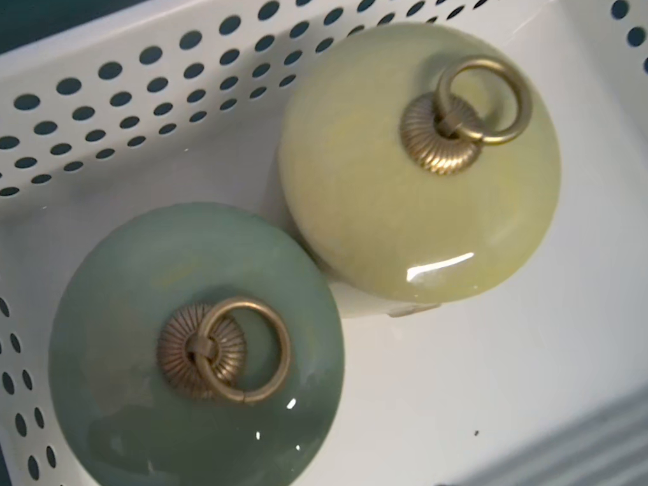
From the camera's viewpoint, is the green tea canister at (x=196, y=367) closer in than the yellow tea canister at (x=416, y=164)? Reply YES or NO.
YES.
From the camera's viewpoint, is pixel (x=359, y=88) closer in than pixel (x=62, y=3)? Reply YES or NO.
YES.
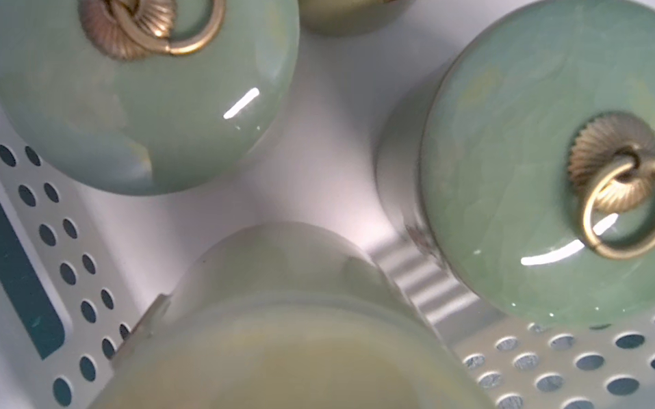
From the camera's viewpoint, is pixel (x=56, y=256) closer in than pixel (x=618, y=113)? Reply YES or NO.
NO.
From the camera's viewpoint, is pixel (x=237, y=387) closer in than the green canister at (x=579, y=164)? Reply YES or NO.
YES.
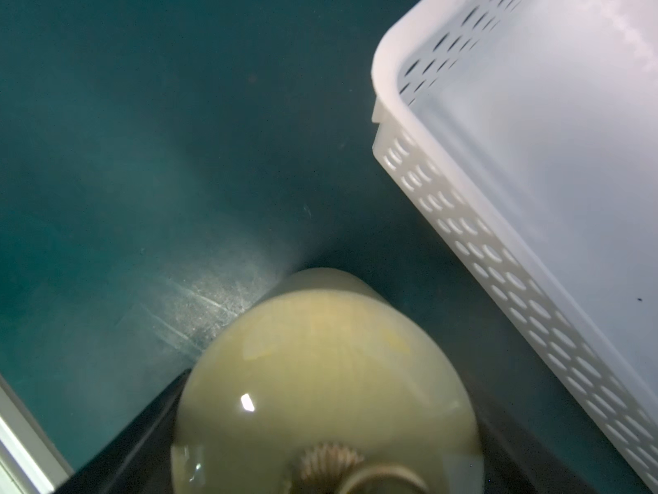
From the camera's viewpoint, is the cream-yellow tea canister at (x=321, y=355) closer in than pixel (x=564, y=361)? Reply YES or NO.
YES.
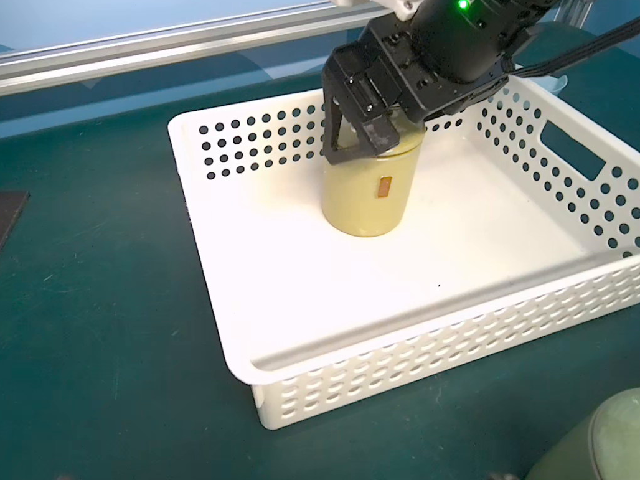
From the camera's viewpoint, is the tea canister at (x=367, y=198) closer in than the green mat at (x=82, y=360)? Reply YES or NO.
NO.
